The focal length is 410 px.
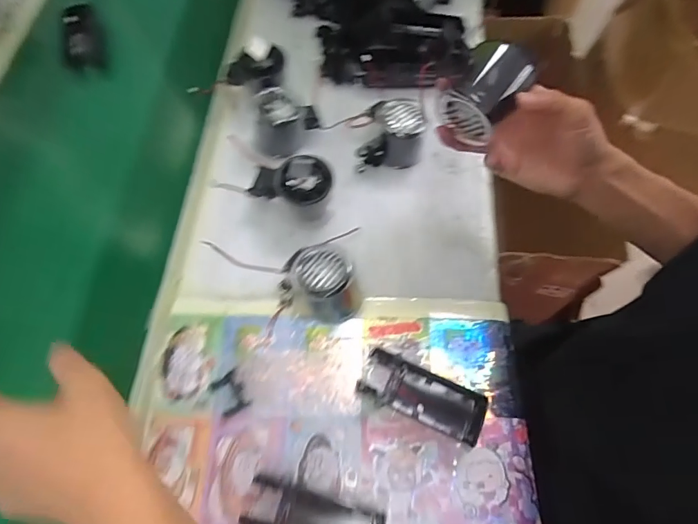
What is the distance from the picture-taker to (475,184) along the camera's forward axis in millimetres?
467

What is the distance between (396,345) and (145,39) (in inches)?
48.83

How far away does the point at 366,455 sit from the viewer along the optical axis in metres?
0.357

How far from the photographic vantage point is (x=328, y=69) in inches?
20.40

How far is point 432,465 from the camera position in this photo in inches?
13.91

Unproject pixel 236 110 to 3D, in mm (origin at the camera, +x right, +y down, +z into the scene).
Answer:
(-132, -177, 484)

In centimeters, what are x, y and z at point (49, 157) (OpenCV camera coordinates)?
(-89.3, -31.2, 123.1)

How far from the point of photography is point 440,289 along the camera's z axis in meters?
0.426

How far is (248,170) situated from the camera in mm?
437

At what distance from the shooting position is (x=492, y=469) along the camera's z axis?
352 mm

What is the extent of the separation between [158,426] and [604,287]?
71.4 cm

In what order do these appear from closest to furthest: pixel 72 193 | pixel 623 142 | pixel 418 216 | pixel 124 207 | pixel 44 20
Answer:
pixel 418 216 < pixel 44 20 < pixel 623 142 < pixel 72 193 < pixel 124 207

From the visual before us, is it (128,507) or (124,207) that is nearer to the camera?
(128,507)

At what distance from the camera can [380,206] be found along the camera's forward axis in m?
0.449

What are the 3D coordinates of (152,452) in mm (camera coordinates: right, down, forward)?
(-169, 164, 355)

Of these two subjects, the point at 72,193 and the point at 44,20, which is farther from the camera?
the point at 72,193

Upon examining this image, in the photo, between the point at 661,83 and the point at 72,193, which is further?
the point at 72,193

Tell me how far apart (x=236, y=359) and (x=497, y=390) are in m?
0.244

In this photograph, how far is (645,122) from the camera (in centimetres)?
96.8

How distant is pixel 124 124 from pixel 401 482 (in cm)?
140.2

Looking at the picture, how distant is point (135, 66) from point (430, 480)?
54.41 inches

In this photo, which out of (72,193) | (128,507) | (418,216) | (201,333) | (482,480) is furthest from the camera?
(72,193)

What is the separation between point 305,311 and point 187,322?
0.113 m
